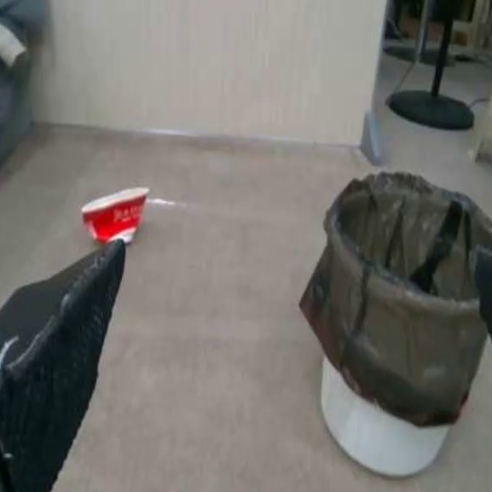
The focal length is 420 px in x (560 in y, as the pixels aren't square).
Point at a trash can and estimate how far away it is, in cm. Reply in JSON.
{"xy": [400, 320], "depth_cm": 46.5}
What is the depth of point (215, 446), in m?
0.579
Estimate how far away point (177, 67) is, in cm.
138.5
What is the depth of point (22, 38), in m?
1.201
